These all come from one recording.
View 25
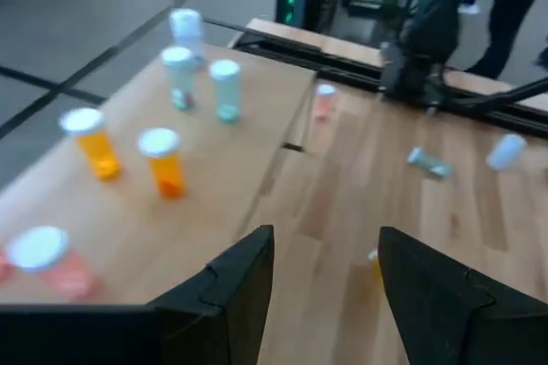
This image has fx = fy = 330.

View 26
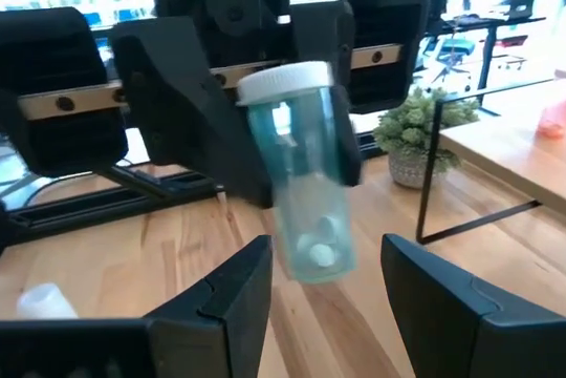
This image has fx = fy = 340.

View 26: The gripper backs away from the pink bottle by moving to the left.
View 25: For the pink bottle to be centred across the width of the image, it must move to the right.
